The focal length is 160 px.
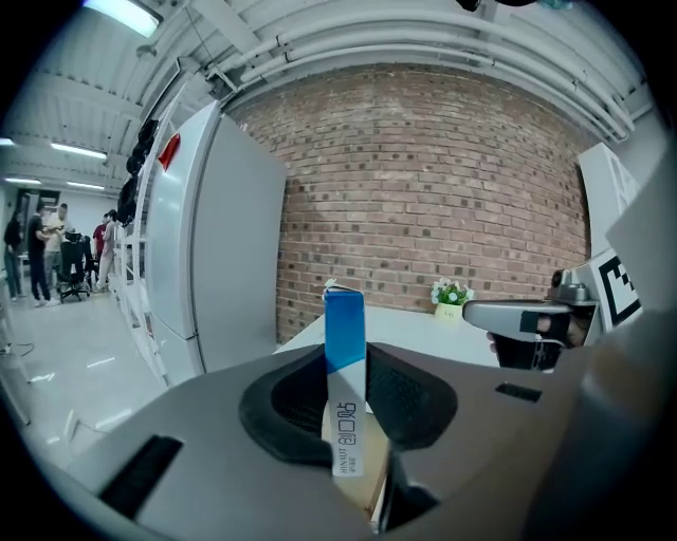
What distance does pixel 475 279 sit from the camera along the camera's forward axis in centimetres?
66.9

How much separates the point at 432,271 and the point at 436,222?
9.62 inches

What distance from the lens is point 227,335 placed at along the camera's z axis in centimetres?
57.4

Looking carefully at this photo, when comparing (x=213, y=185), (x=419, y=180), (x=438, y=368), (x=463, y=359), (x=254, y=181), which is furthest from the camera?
(x=419, y=180)

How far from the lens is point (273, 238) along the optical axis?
81.4 cm

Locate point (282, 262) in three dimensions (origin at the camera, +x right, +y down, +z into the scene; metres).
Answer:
(-0.348, -0.040, 0.942)

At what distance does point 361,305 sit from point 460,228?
0.863 meters

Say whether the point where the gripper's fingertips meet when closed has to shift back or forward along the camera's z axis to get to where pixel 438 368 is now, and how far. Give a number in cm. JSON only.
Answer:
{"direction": "back", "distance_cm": 5.3}

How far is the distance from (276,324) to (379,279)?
724 millimetres

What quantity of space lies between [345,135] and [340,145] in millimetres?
75

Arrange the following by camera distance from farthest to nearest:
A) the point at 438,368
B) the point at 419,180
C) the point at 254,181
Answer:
1. the point at 419,180
2. the point at 254,181
3. the point at 438,368

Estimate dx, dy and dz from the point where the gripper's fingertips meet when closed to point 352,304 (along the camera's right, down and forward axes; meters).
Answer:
(-0.001, -0.033, -0.023)

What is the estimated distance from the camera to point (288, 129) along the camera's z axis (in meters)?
0.881

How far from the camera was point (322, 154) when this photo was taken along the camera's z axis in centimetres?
83.6

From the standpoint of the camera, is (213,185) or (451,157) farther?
(451,157)

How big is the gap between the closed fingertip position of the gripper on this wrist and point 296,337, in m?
0.390

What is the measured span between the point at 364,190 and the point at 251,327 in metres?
0.912

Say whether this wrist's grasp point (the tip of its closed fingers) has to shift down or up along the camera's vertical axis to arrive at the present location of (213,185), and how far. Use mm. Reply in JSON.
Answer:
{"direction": "up", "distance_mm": 349}

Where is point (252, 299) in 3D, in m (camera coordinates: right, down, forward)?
(-0.425, 0.149, 0.711)

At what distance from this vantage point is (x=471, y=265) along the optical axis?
26.48 inches

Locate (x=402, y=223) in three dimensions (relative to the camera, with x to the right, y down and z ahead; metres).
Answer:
(0.313, -0.229, 0.754)

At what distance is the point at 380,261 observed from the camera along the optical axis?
79.7cm

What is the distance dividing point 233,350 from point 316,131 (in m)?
1.318

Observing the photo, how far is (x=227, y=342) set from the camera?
57.4 cm

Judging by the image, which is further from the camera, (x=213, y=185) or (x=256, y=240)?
(x=256, y=240)

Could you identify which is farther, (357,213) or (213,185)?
(357,213)

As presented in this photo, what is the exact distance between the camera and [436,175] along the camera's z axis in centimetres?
68.4
